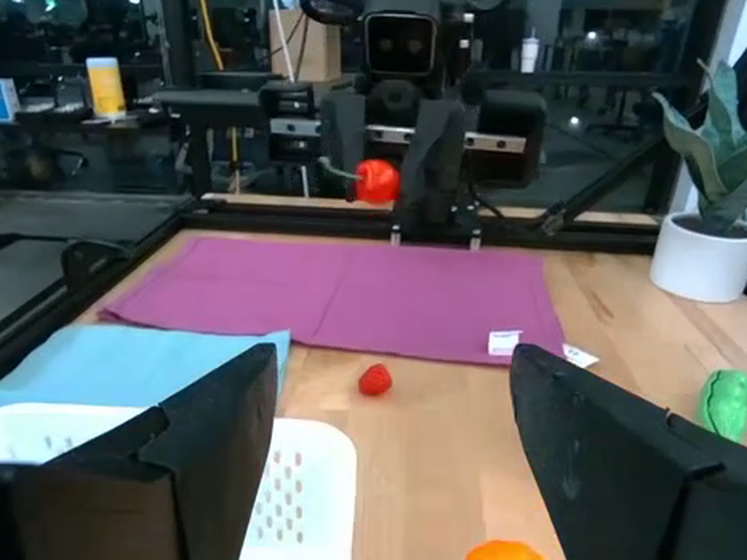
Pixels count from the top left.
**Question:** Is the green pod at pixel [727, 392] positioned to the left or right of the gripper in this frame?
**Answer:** Right for the green pod at pixel [727, 392].

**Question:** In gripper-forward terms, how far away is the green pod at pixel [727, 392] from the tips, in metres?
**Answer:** I'd say 0.233 m.

